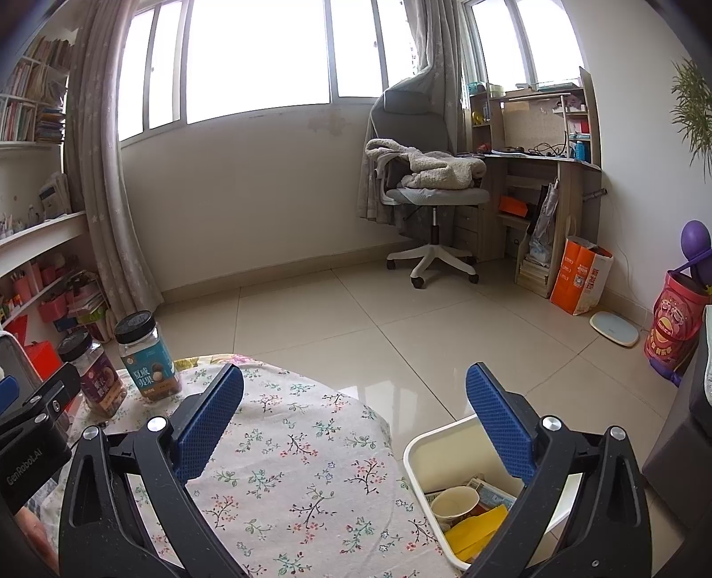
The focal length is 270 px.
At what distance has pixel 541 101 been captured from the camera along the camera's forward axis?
110.6 cm

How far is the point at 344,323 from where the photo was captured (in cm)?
115.8

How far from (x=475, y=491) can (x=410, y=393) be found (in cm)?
42.7

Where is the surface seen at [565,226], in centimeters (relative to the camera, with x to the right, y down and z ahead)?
(101.2, -31.0, 102.3)

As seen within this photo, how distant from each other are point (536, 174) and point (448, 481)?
1.690 meters

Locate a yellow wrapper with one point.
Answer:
[476, 529]

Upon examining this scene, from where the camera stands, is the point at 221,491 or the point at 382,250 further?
the point at 382,250

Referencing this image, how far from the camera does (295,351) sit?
3.279 feet

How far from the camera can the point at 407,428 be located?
645mm

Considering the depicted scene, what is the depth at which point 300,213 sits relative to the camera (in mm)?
1582

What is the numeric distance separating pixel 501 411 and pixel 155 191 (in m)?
1.767

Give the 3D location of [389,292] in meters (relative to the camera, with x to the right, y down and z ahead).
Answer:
(0.164, 0.008, 1.383)

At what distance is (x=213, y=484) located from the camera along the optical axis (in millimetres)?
268

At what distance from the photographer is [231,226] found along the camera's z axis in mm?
1468

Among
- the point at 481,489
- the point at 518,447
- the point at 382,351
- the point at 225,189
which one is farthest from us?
the point at 225,189

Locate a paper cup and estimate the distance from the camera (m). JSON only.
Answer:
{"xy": [454, 501], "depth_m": 0.336}

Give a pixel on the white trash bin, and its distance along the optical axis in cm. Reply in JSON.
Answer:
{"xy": [427, 449], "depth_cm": 34.0}

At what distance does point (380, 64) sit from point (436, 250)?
1322 mm

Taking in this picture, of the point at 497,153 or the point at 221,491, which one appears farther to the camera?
the point at 497,153

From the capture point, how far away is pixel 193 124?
1.154 m
